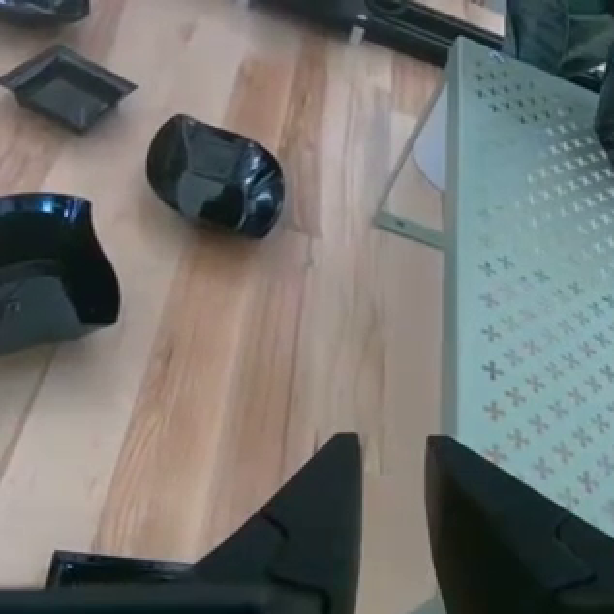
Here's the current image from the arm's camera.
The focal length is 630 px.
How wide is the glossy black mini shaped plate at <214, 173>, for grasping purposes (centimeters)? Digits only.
8.7
